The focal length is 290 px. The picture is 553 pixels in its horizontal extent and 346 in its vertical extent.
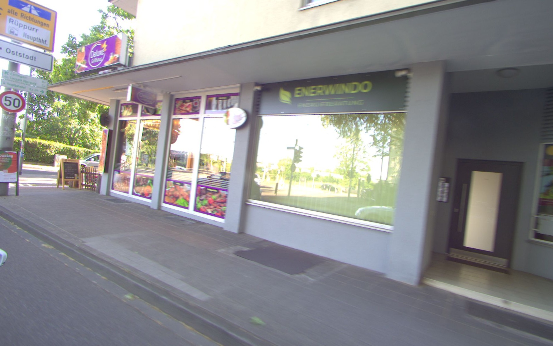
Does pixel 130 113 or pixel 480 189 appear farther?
pixel 130 113

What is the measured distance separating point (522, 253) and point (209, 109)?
23.8 feet

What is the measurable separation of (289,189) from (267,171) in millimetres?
756

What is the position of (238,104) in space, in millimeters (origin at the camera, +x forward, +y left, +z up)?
(6524, 845, 1482)

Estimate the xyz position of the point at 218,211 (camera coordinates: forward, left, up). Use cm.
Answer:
(671, 135, -86)

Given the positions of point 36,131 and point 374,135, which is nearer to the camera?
point 374,135

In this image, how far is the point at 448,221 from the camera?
625 cm

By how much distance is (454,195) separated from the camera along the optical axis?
6.31m

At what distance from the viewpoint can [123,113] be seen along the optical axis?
964 cm

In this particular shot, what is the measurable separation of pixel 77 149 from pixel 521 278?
104 feet

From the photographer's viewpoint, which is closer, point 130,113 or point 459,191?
point 459,191

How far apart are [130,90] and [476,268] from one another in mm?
8680

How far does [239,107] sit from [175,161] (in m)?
2.93

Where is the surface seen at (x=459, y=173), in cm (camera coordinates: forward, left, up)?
(634, -403, 0)

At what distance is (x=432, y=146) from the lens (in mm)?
4175

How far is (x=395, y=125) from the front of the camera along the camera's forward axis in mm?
5171

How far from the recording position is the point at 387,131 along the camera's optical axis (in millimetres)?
5269

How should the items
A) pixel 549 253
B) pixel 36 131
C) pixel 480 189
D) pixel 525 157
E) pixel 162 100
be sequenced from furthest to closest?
pixel 36 131, pixel 162 100, pixel 480 189, pixel 525 157, pixel 549 253

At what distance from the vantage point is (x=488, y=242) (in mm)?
5958

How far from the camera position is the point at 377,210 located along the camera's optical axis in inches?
207

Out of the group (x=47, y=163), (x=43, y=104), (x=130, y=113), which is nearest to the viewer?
(x=130, y=113)

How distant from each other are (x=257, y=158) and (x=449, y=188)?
4.27m

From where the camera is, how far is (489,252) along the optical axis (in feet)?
19.3
